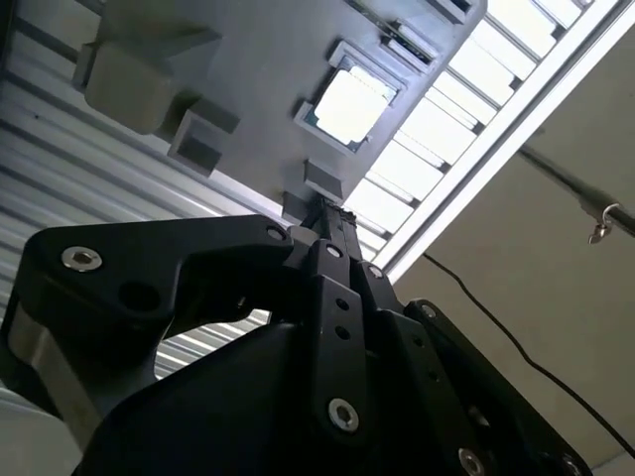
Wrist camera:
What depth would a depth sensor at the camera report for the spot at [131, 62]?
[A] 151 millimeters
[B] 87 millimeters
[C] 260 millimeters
[A]
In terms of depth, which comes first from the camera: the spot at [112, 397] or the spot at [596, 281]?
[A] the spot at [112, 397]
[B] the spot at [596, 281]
[A]
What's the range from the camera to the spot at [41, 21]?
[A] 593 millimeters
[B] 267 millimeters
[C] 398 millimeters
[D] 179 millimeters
[B]
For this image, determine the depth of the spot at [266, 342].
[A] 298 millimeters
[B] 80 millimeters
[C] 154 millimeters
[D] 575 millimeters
[B]
